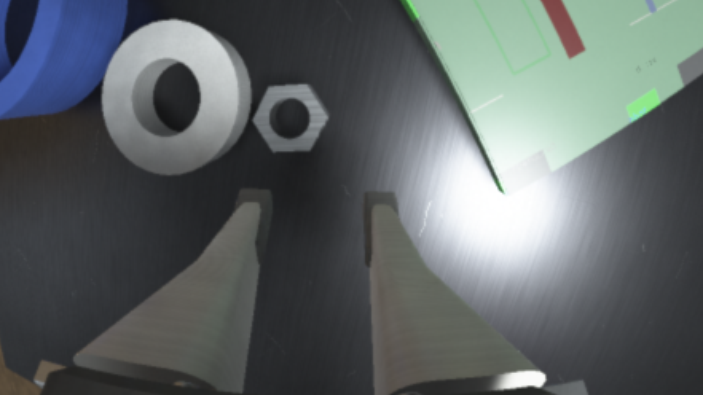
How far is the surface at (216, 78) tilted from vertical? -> About 90°.
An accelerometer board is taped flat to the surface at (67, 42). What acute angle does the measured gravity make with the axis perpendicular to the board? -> About 90°.
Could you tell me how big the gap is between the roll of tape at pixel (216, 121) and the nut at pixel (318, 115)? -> About 6 millimeters.
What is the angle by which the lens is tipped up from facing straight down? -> About 14°.
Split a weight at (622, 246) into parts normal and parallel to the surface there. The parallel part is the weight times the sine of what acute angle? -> About 0°.
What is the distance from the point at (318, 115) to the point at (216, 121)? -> About 40 millimeters.
